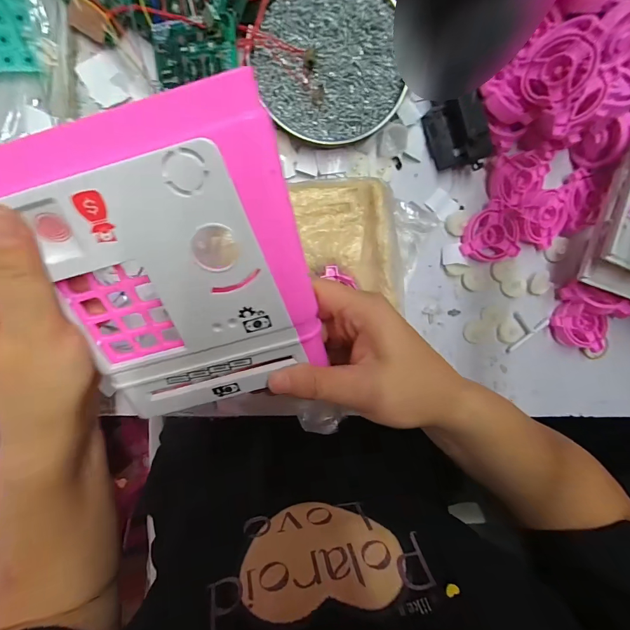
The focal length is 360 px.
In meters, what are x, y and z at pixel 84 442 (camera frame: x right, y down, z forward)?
(-0.142, 0.079, 0.206)

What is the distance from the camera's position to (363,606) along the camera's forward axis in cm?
20.2

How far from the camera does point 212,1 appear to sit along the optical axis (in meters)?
0.271

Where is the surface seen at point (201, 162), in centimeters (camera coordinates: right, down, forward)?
(-4.7, -6.2, 14.3)

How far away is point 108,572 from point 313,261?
0.309m

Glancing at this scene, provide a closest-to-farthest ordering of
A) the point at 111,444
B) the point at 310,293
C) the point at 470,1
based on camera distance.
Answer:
1. the point at 310,293
2. the point at 470,1
3. the point at 111,444

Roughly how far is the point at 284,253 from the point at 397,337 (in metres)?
0.080

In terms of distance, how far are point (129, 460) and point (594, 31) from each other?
2.926 feet

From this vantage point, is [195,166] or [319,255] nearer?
[195,166]

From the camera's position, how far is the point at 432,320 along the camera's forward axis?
1.173ft

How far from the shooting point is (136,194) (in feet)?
0.480

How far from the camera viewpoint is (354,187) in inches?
12.29

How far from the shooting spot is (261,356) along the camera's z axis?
0.684 ft

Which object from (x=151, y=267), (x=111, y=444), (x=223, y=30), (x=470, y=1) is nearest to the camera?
(x=151, y=267)

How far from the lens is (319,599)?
0.203 m

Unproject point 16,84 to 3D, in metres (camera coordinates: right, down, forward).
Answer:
(-0.246, -0.189, 0.278)

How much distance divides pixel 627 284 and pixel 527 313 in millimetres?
76

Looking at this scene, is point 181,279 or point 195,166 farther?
point 181,279

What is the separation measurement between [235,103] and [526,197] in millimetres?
311

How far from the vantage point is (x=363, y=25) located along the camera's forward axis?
0.309 m

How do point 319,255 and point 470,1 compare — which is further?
point 470,1

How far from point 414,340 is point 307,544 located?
0.498 ft

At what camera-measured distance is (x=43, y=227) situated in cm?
15.2
